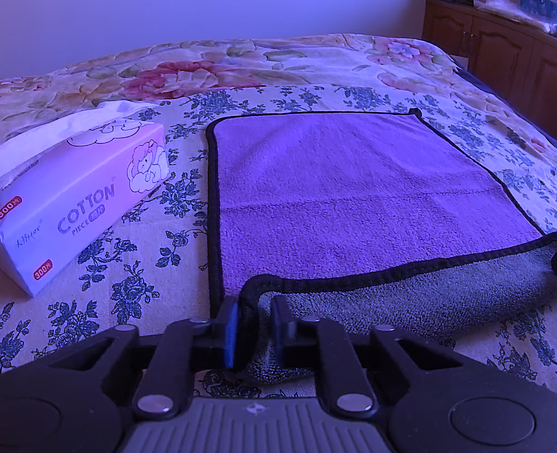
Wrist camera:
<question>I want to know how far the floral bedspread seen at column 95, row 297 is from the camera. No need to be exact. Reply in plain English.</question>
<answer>Around 178 mm.</answer>
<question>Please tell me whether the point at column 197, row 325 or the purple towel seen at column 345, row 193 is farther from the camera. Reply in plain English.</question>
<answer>The purple towel seen at column 345, row 193 is farther.</answer>
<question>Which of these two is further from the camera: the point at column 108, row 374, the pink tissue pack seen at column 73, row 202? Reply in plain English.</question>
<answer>The farther one is the pink tissue pack seen at column 73, row 202.</answer>
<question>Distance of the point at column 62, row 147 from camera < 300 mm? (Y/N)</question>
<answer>Y.</answer>
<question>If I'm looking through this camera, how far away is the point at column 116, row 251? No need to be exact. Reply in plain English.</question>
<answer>It's 210 mm away.</answer>
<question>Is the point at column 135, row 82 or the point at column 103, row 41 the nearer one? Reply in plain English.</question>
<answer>Should be the point at column 135, row 82.</answer>
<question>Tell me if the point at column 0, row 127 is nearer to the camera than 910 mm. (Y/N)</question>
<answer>Y.</answer>
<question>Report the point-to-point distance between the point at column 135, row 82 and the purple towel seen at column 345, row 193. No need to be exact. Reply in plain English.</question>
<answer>Roughly 518 mm in a straight line.</answer>
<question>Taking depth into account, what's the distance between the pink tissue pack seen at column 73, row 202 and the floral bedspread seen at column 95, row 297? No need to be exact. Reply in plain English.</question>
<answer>They're about 61 mm apart.</answer>
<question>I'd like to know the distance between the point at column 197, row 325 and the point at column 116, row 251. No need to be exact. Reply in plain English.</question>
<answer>About 143 mm.</answer>
